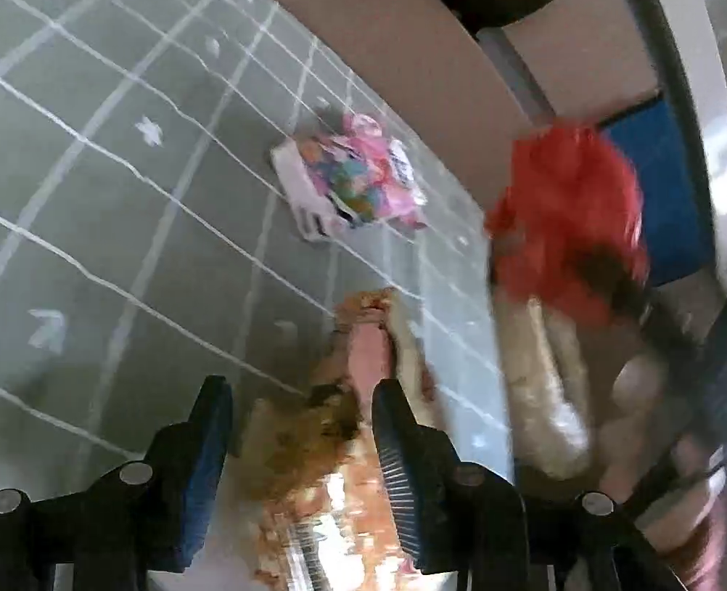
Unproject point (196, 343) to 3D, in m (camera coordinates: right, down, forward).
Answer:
(-0.066, 0.020, 0.168)

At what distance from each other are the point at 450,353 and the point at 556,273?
168 millimetres

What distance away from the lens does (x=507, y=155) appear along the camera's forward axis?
0.47 meters

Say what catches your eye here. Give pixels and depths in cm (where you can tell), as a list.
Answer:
- red plastic bag (567, 216): 17.7 cm
- crinkled orange-brown wrapper (334, 478)

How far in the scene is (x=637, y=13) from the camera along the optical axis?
31.8 centimetres

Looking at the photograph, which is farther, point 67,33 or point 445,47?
point 445,47

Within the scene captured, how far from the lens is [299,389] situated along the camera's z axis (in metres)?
0.20

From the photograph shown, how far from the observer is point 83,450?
0.12 meters

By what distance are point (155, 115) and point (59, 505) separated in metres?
0.18

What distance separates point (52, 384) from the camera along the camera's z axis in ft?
0.38

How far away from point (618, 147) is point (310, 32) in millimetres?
361

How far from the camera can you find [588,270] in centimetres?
17.8

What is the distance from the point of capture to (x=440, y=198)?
1.481 feet

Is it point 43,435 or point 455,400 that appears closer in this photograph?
point 43,435

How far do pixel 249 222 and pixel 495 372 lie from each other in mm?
287

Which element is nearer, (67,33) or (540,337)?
(67,33)

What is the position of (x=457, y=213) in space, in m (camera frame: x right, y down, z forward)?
(0.104, -0.088, 0.473)

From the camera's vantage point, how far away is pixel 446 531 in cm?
7.3
